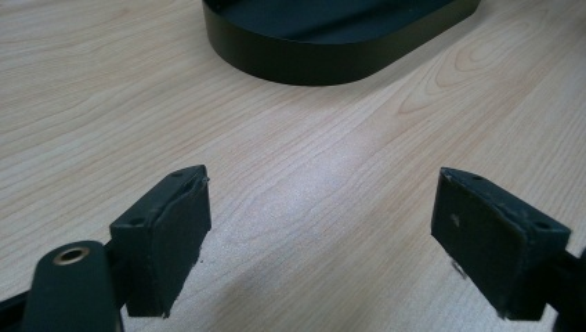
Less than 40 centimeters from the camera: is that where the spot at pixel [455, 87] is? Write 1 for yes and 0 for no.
1
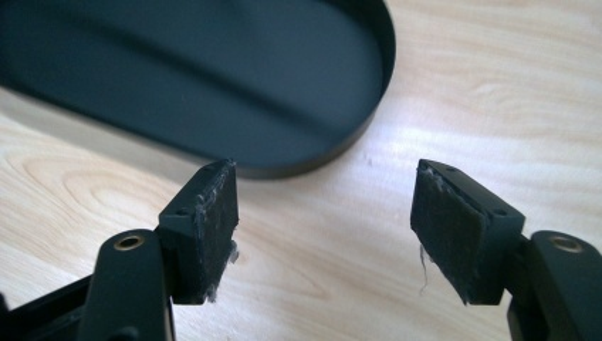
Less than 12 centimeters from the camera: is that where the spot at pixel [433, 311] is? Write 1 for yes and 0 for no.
0
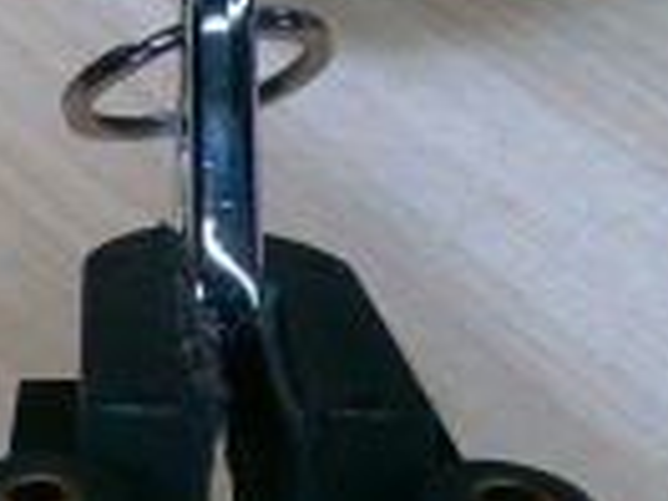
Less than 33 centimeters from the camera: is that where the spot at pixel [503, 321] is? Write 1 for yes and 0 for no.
1
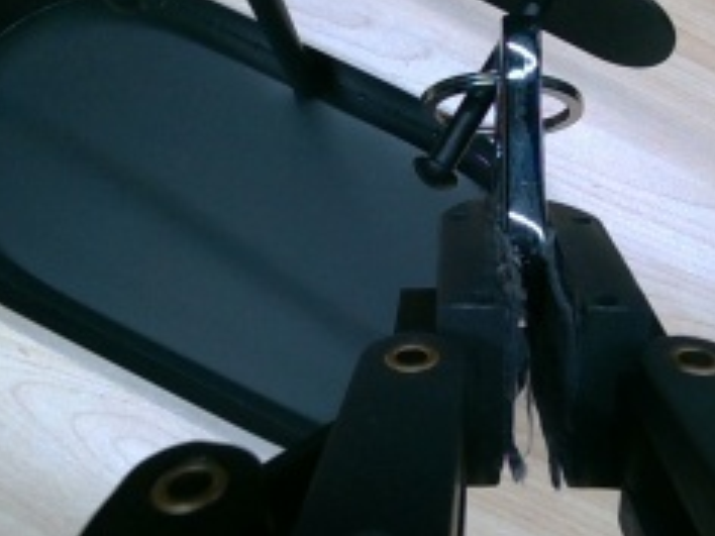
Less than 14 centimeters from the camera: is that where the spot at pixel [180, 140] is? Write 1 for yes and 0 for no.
0
